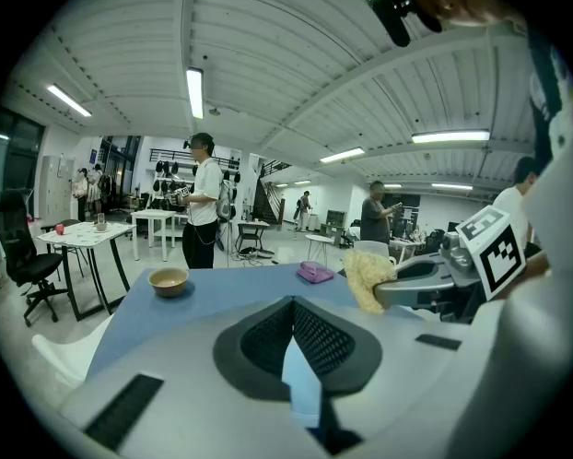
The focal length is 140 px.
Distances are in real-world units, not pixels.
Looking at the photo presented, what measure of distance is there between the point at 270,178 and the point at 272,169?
0.355 meters

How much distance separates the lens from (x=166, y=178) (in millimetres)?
2356

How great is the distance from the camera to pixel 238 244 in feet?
9.898

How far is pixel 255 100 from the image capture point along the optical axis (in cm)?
182.8

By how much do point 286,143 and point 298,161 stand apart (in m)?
0.907

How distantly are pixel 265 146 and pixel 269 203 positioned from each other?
2084 mm

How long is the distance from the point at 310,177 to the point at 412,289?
17.302ft

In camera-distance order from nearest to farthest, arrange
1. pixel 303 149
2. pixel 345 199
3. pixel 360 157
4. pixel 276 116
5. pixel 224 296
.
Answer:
pixel 224 296
pixel 276 116
pixel 360 157
pixel 303 149
pixel 345 199

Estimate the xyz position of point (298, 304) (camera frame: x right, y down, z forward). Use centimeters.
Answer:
(0.9, 5.6, 9.7)

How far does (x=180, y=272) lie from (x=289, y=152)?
4179mm

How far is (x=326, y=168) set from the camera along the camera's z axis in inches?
173.22

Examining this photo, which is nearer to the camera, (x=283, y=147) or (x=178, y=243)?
(x=178, y=243)

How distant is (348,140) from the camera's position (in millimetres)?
2652

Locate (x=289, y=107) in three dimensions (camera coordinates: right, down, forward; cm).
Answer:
(5.1, -213.8, 195.2)

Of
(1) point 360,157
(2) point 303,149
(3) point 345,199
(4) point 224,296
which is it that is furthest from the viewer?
(3) point 345,199

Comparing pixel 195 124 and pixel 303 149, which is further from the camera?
pixel 303 149

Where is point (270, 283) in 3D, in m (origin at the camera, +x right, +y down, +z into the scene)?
(-0.058, 0.196, 0.483)

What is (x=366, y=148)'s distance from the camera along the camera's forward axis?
2.807 meters

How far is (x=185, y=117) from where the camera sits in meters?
2.092

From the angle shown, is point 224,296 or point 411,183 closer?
point 224,296

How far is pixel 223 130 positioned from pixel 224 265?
318.7 cm

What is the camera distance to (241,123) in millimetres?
2557

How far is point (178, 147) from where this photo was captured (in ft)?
9.780
